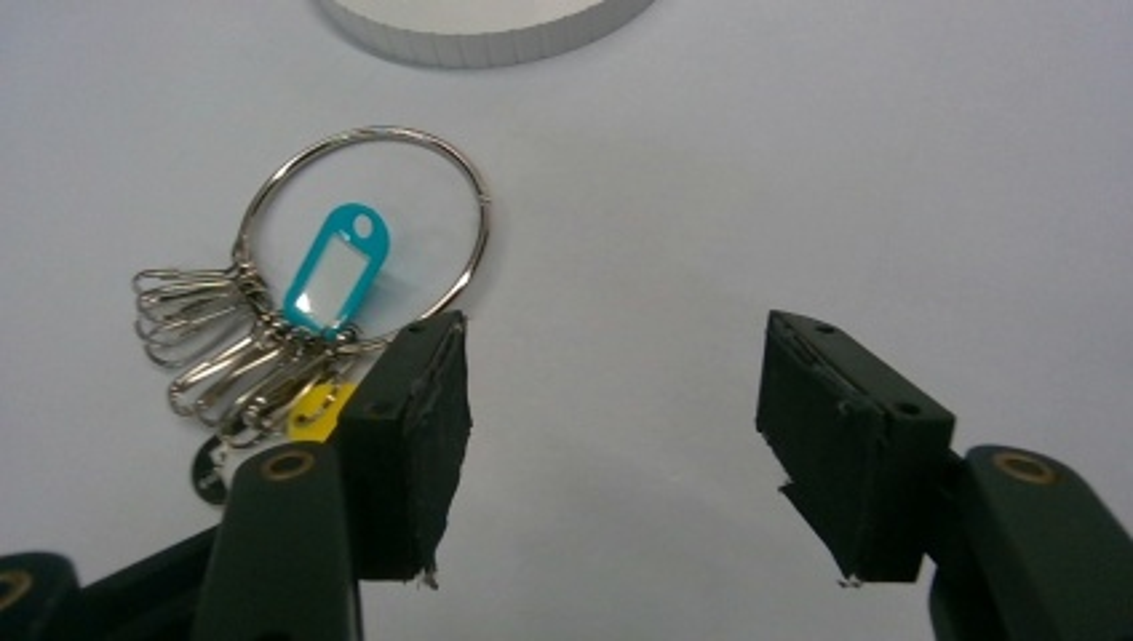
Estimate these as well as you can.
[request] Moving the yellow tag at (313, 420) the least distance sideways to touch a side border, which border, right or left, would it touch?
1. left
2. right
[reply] 1
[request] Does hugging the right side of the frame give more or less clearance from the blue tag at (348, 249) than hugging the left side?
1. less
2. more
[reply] 2
